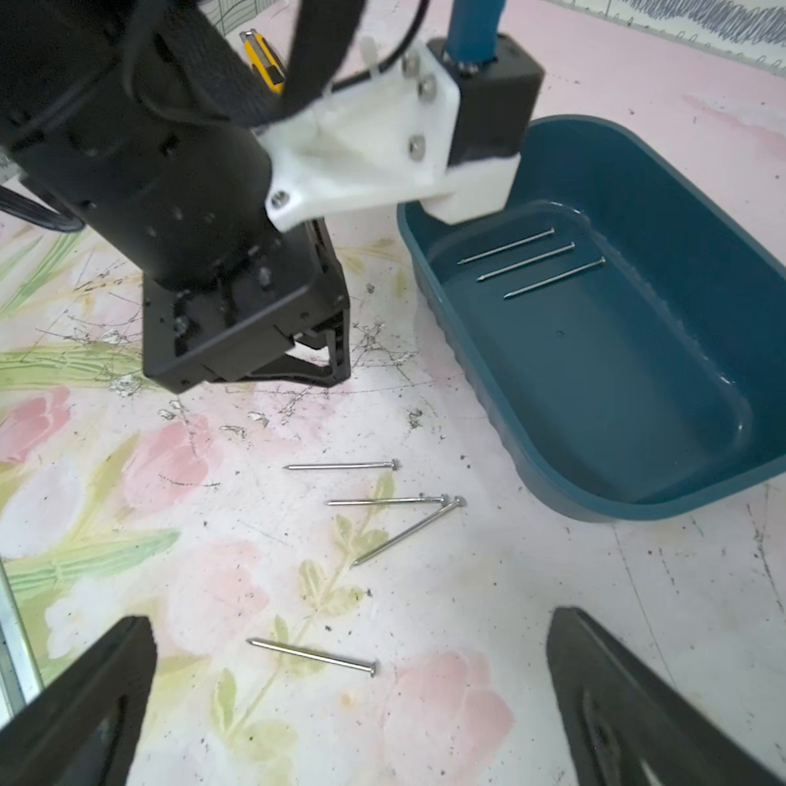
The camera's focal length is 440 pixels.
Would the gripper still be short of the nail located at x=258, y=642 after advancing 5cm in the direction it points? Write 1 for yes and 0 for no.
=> 1
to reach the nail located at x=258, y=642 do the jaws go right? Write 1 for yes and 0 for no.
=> 0
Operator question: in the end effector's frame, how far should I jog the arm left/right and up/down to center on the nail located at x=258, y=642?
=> 5.1cm to the left; 14.7cm down
